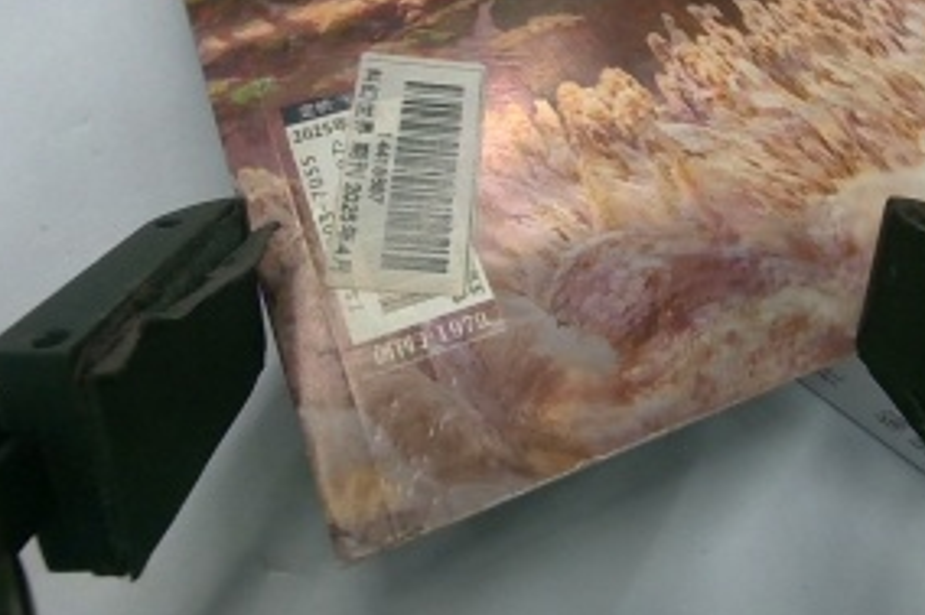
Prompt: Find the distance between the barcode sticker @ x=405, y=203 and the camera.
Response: 100 mm.

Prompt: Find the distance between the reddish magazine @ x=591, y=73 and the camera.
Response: 110 mm.

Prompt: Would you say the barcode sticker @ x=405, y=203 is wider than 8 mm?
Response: Yes.

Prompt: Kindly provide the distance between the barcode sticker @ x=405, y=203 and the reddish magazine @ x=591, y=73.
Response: 36 mm.

